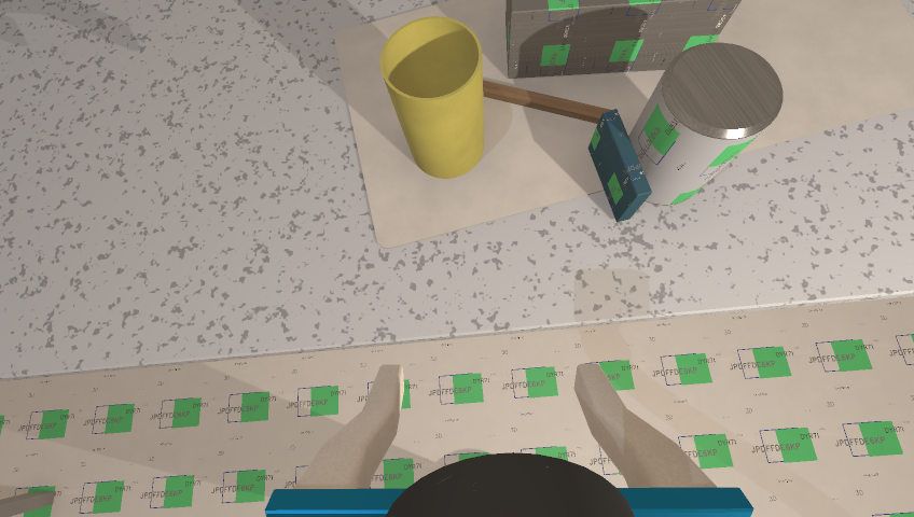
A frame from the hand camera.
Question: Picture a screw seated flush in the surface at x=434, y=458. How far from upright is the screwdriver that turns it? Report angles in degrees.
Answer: 0

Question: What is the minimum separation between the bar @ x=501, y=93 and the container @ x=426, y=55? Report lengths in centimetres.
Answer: 2.7

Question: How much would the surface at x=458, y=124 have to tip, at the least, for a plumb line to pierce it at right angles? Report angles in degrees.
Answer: 90

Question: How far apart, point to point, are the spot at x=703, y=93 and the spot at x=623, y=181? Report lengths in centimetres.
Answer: 8.0

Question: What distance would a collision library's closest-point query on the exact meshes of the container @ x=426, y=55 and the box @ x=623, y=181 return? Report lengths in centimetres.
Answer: 9.5

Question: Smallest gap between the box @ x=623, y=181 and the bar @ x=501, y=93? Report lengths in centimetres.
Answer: 2.1

